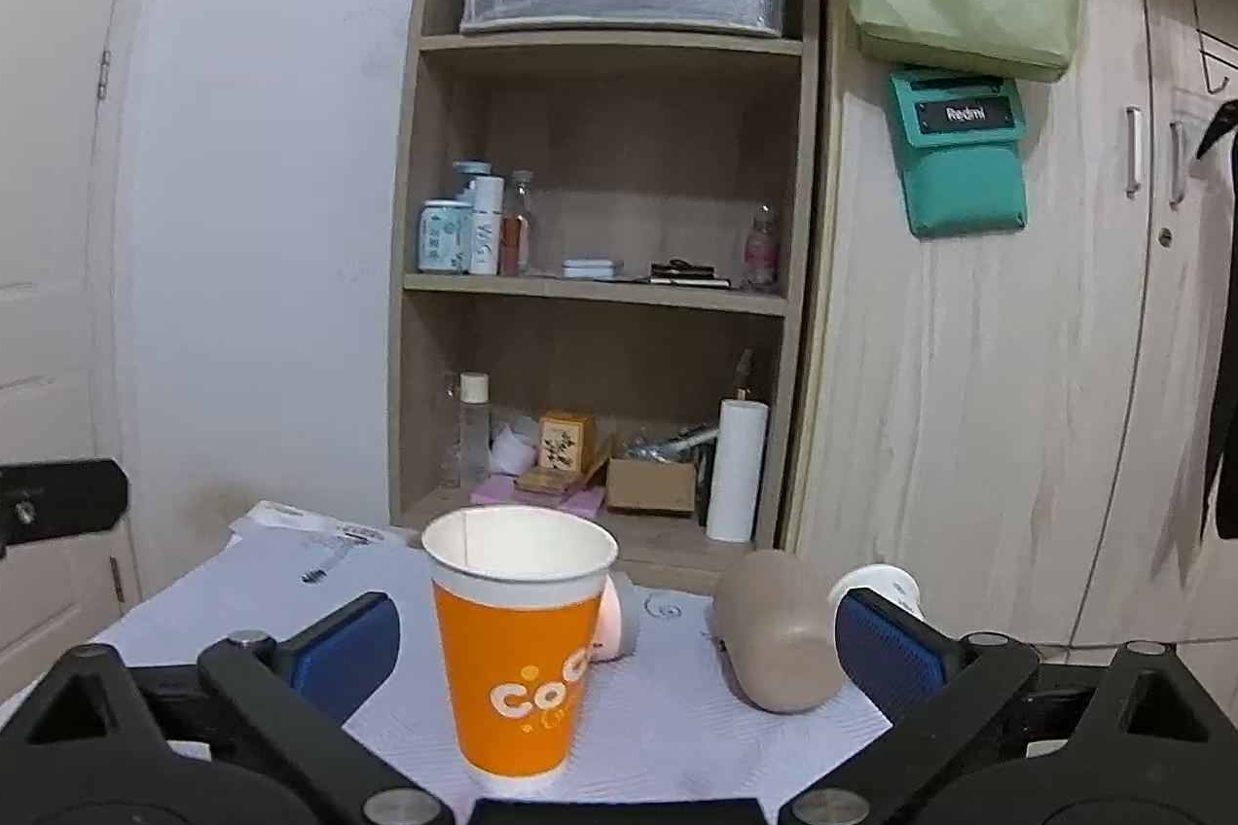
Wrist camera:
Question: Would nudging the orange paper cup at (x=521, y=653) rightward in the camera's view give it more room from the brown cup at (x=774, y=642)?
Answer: no

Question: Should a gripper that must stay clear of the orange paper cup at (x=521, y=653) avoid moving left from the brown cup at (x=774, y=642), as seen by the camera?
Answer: yes

